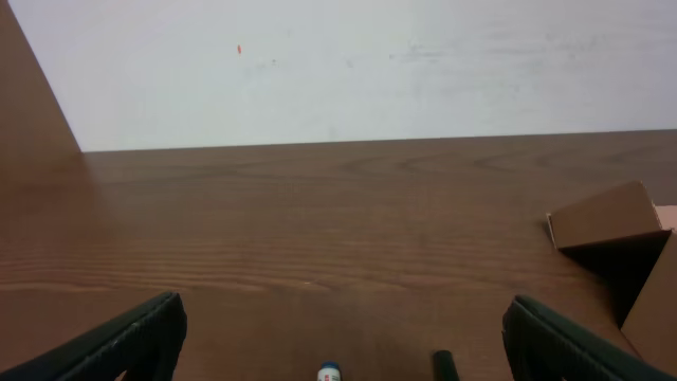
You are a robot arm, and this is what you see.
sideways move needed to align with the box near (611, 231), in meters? right by 0.211 m
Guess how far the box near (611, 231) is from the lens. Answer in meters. 0.265 m
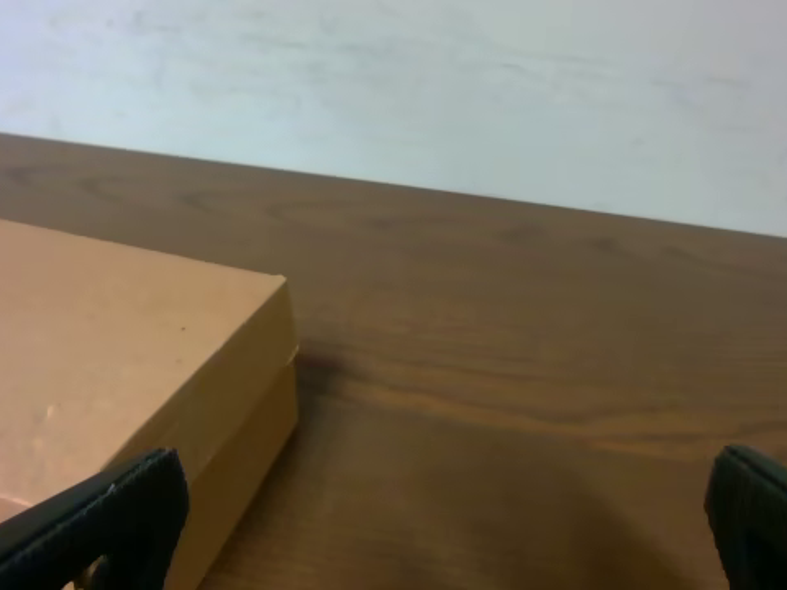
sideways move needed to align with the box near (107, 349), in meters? left by 0.121 m
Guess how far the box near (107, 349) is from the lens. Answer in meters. 0.194 m
